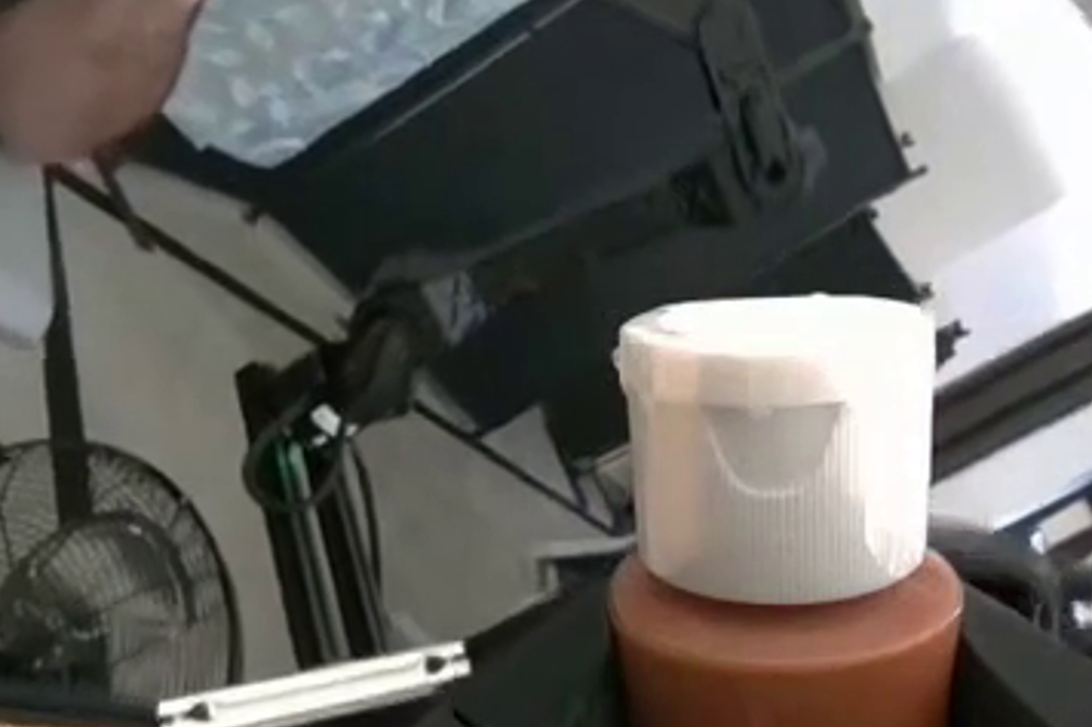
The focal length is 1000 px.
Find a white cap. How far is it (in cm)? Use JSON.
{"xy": [777, 388], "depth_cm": 8.1}
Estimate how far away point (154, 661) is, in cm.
101.1
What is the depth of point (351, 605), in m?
0.64
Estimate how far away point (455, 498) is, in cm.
304.1
